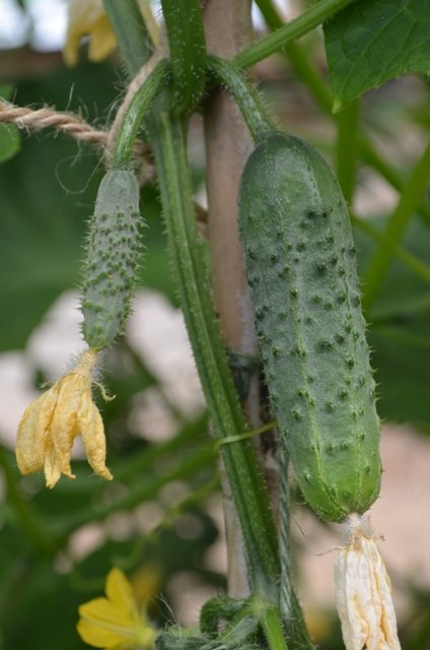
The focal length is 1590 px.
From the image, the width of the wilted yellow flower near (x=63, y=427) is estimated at 2 centimetres.
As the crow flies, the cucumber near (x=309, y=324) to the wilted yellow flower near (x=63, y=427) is 7 centimetres.
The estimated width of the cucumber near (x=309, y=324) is 3 centimetres.
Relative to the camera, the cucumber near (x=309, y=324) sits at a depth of 43 centimetres.
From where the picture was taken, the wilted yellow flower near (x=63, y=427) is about 41 centimetres away.
